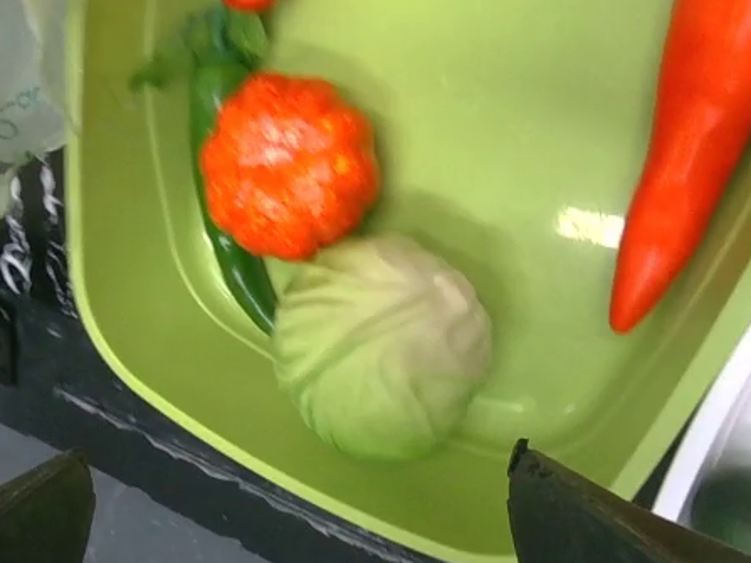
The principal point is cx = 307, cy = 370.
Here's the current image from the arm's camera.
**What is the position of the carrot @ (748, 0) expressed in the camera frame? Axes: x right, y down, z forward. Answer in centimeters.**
[13.8, -11.6, 22.5]

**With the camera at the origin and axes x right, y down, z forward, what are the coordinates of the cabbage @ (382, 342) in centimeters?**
[3.0, -1.1, 28.9]

